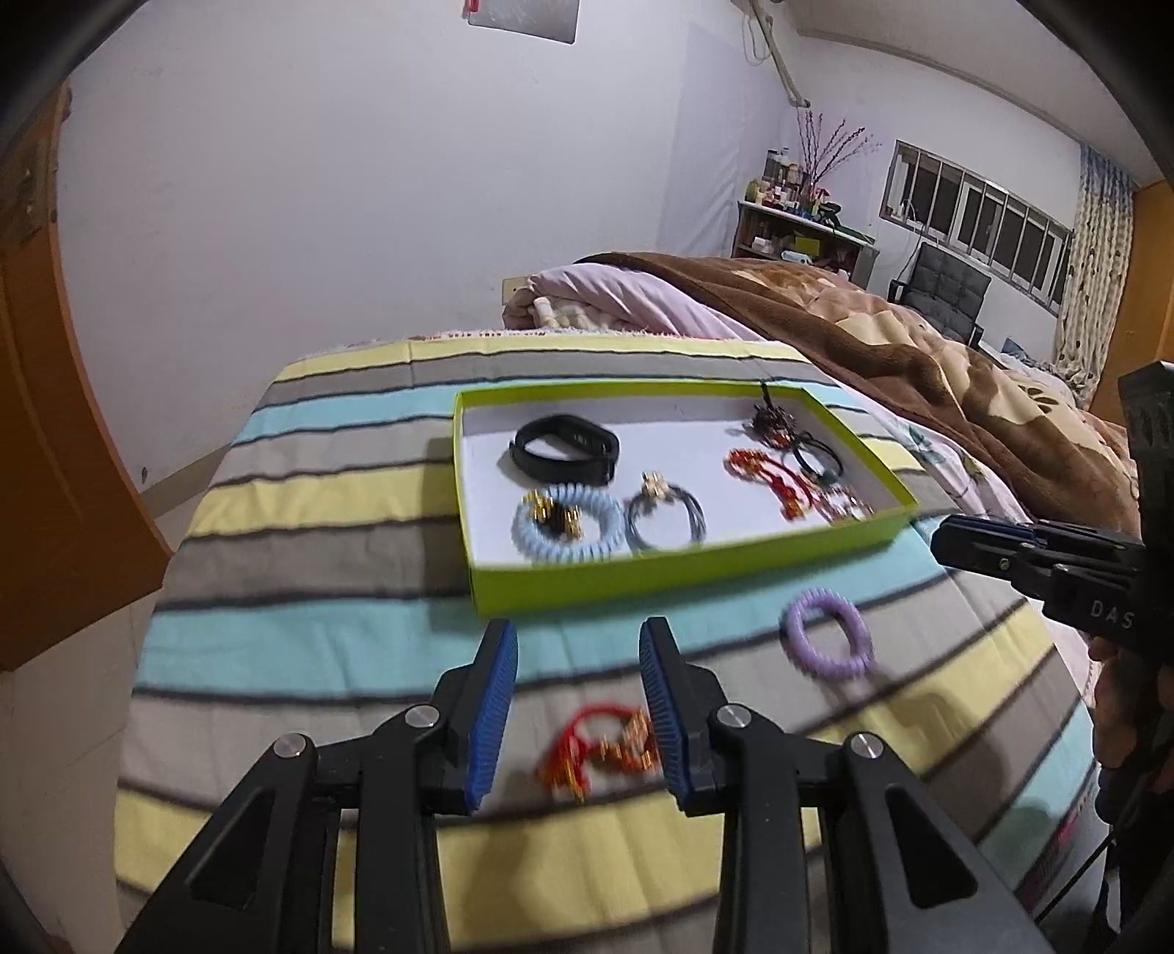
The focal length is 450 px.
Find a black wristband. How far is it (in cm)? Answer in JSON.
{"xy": [596, 442], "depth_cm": 27.6}
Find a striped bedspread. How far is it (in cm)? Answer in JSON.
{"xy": [315, 607], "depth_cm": 18.3}
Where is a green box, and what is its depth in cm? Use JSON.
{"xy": [503, 588], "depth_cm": 18.1}
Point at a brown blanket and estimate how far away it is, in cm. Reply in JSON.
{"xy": [878, 332], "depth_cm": 68.6}
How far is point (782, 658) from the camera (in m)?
0.192
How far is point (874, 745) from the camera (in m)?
0.062
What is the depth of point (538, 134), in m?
1.045
